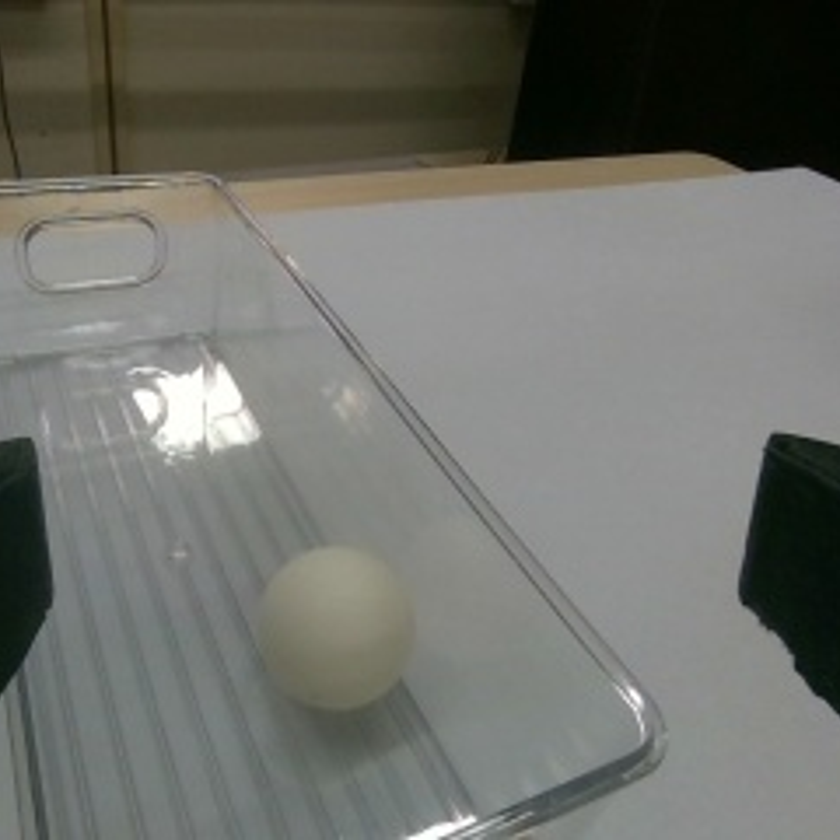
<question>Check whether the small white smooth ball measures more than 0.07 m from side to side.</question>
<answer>no</answer>
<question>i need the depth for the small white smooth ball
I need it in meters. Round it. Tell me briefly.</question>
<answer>0.18 m from the camera.</answer>
